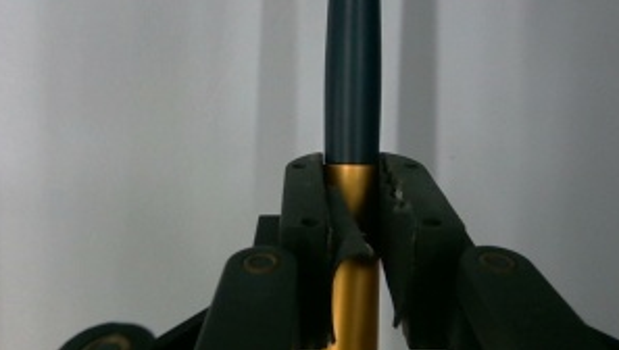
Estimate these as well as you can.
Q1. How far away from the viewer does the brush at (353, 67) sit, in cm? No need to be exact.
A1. 8cm

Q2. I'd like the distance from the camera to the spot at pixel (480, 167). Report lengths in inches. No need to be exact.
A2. 6in

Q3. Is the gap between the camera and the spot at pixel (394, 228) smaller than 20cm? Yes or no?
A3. yes

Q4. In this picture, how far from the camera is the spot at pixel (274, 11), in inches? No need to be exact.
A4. 6in

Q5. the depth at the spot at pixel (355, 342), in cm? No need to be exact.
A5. 8cm

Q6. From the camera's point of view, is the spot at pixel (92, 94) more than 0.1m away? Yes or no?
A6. yes

